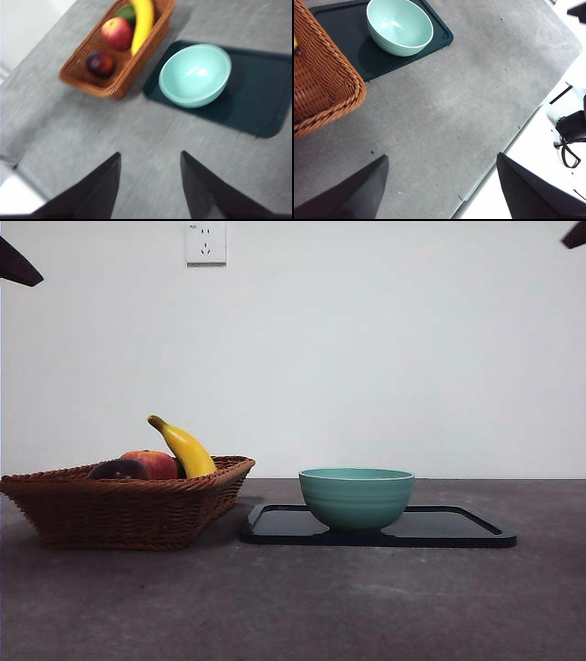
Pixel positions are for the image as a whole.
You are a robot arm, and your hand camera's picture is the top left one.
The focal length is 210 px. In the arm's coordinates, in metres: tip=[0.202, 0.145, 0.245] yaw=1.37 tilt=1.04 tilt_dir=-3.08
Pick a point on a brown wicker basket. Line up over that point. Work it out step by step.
Brown wicker basket: pixel (114, 87)
Where the gripper would land: (213, 215)
Gap right in the picture ≈ -0.140 m
Gap up in the picture ≈ 0.223 m
Picture right, in the arm's axes = (cos(yaw), sin(yaw)) = (cos(1.37), sin(1.37)) = (0.199, 0.980)
Picture up, in the arm's axes = (-sin(yaw), cos(yaw)) = (-0.980, 0.199)
Move = gap right * picture right + gap up * picture up = -0.140 * (0.199, 0.980) + 0.223 * (-0.980, 0.199) = (-0.246, -0.093) m
Target = tip + move = (0.202, 0.145) + (-0.246, -0.093) = (-0.044, 0.052) m
Length of the move = sqrt((-0.246)^2 + (-0.093)^2) = 0.263 m
Lined up already (within 0.02 m)? 0.263 >= 0.02, so no
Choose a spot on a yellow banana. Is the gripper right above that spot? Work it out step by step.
Yellow banana: pixel (142, 20)
Where the gripper would land: (213, 215)
Gap right in the picture ≈ -0.077 m
Gap up in the picture ≈ 0.395 m
Picture right, in the arm's axes = (cos(yaw), sin(yaw)) = (cos(1.37), sin(1.37)) = (0.199, 0.980)
Picture up, in the arm's axes = (-sin(yaw), cos(yaw)) = (-0.980, 0.199)
Move = gap right * picture right + gap up * picture up = -0.077 * (0.199, 0.980) + 0.395 * (-0.980, 0.199) = (-0.402, 0.003) m
Target = tip + move = (0.202, 0.145) + (-0.402, 0.003) = (-0.200, 0.148) m
Length of the move = sqrt((-0.402)^2 + 0.003^2) = 0.402 m
Lined up (within 0.02 m)? 0.402 >= 0.02, so no
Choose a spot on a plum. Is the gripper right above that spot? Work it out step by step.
Plum: pixel (100, 63)
Where the gripper would land: (213, 215)
Gap right in the picture ≈ -0.184 m
Gap up in the picture ≈ 0.309 m
Picture right, in the arm's axes = (cos(yaw), sin(yaw)) = (cos(1.37), sin(1.37)) = (0.199, 0.980)
Picture up, in the arm's axes = (-sin(yaw), cos(yaw)) = (-0.980, 0.199)
Move = gap right * picture right + gap up * picture up = -0.184 * (0.199, 0.980) + 0.309 * (-0.980, 0.199) = (-0.339, -0.119) m
Target = tip + move = (0.202, 0.145) + (-0.339, -0.119) = (-0.137, 0.026) m
Length of the move = sqrt((-0.339)^2 + (-0.119)^2) = 0.359 m
Lined up (within 0.02 m)? 0.359 >= 0.02, so no
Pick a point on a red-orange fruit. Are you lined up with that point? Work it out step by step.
Red-orange fruit: pixel (117, 32)
Where the gripper would land: (213, 215)
Gap right in the picture ≈ -0.141 m
Gap up in the picture ≈ 0.382 m
Picture right, in the arm's axes = (cos(yaw), sin(yaw)) = (cos(1.37), sin(1.37)) = (0.199, 0.980)
Picture up, in the arm's axes = (-sin(yaw), cos(yaw)) = (-0.980, 0.199)
Move = gap right * picture right + gap up * picture up = -0.141 * (0.199, 0.980) + 0.382 * (-0.980, 0.199) = (-0.402, -0.062) m
Target = tip + move = (0.202, 0.145) + (-0.402, -0.062) = (-0.200, 0.083) m
Length of the move = sqrt((-0.402)^2 + (-0.062)^2) = 0.407 m
Lined up (within 0.02 m)? 0.407 >= 0.02, so no
